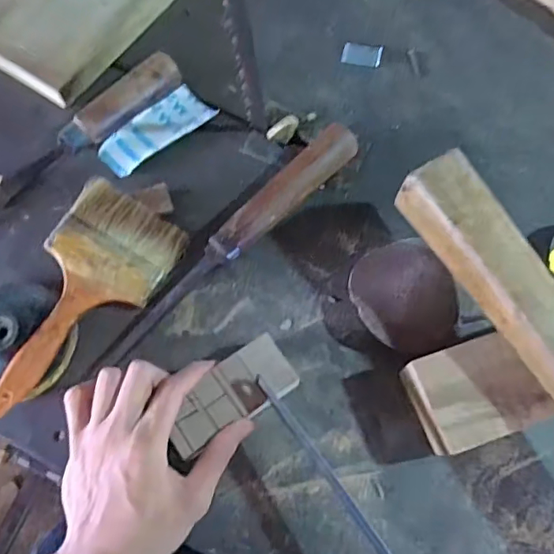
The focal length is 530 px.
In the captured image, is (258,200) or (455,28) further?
(455,28)

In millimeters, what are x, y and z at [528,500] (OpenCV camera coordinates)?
(177, 158, 375)

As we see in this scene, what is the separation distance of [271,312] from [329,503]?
145 millimetres

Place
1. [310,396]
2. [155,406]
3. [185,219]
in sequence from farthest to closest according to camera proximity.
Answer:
[185,219] > [310,396] > [155,406]

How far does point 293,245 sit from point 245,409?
144 millimetres

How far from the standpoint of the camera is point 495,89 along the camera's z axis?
0.499 metres

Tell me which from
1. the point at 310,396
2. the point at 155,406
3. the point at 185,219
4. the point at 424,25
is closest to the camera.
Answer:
the point at 155,406

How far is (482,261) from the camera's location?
1.151 feet

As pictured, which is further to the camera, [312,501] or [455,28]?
[455,28]

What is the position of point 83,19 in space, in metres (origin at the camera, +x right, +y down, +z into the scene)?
(-0.179, -0.238, 0.492)

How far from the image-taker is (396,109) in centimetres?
48.6

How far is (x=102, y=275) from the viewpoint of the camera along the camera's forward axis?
404 mm

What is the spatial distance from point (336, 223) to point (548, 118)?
22.5 cm

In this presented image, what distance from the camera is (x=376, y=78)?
1.632 ft

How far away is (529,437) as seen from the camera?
1.283 ft

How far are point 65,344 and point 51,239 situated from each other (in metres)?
0.080

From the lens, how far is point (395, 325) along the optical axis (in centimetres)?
39.9

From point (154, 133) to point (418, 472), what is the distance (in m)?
0.354

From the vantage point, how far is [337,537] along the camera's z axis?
1.203 ft

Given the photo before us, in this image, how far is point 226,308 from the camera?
424 mm

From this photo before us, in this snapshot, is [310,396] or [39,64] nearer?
[310,396]

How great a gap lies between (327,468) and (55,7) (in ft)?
1.548

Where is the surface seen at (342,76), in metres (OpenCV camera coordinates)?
(0.062, -0.188, 0.498)
